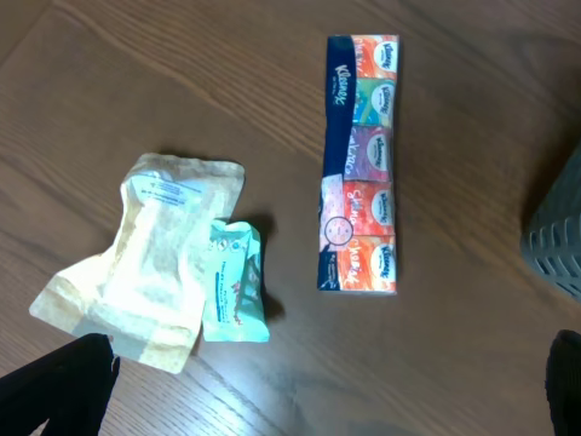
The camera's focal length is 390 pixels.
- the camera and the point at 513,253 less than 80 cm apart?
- yes
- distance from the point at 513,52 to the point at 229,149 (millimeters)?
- roughly 355 mm
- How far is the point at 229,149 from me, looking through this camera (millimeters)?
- roughly 458 mm
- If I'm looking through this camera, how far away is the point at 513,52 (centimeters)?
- roughly 45.6 cm
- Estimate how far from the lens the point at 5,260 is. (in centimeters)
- roughly 45.3 cm
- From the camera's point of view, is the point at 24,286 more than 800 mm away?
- no
